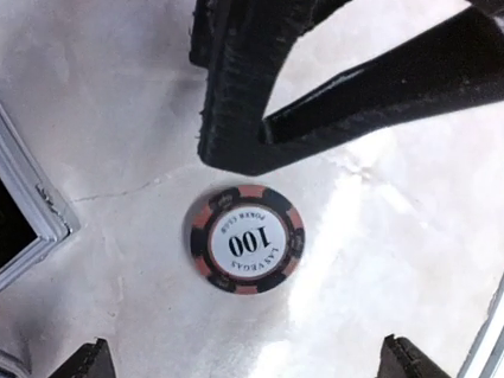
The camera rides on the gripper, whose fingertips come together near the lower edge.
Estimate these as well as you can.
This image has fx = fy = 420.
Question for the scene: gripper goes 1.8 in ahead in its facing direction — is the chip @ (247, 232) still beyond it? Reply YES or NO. YES
